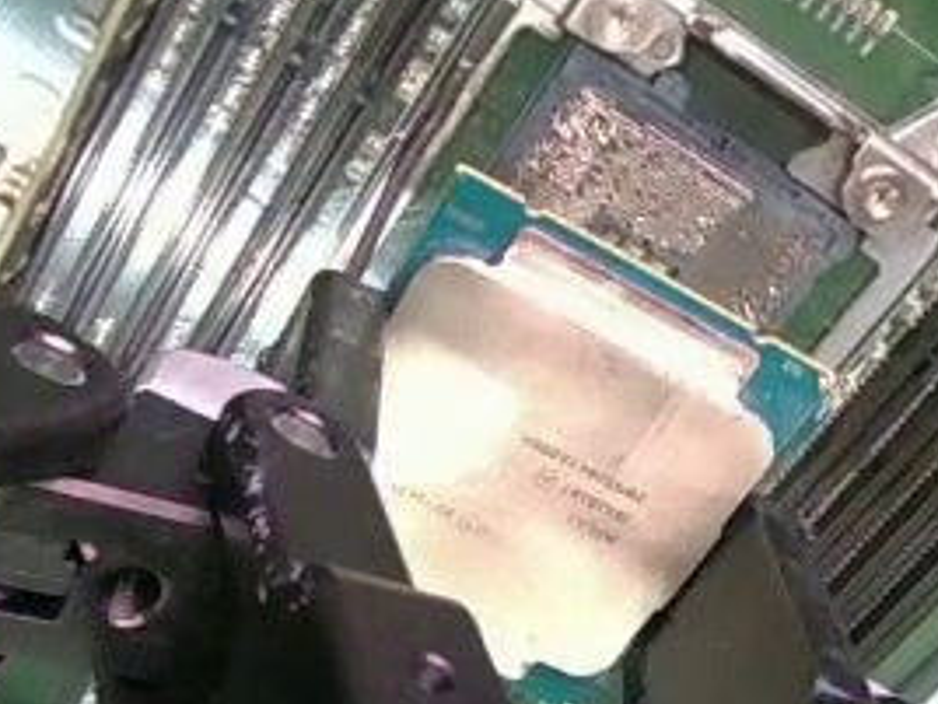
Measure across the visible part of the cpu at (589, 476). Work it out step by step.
True size ≈ 4.1 cm
Edges: (383, 357), (708, 545)
Apparent size = √((708 − 383)² + (545 − 357)²) = 375 px
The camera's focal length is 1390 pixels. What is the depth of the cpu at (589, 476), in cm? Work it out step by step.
Distance from the camera = focal length × true size ÷ apparent size = 1390 × 4.1 ÷ 375 = 15.2 cm
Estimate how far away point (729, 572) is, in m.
0.148
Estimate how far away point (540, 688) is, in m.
0.167
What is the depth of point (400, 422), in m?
0.144
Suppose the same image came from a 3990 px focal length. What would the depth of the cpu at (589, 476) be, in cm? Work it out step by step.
Distance from the camera = focal length × true size ÷ apparent size = 3990 × 4.1 ÷ 375 = 43.6 cm
